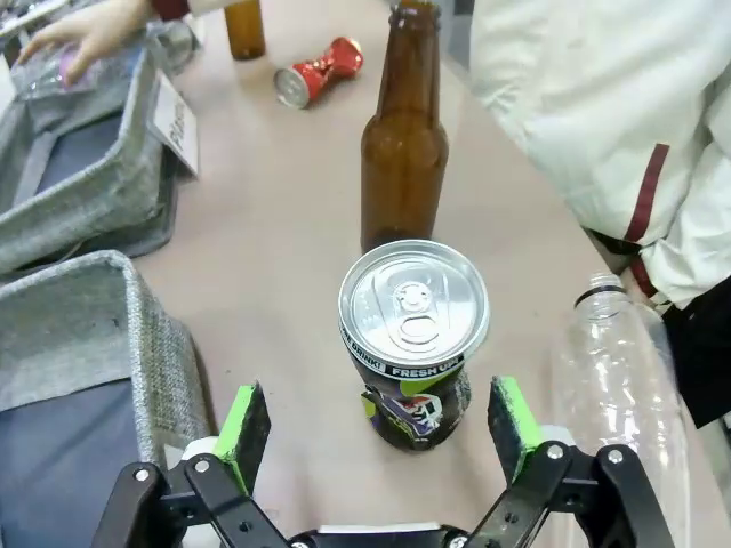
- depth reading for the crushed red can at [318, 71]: 42.4cm.
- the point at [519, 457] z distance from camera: 9.8cm.
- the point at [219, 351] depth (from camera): 27.3cm.
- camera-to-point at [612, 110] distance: 36.8cm.
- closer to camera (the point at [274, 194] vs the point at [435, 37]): The point at [435, 37].
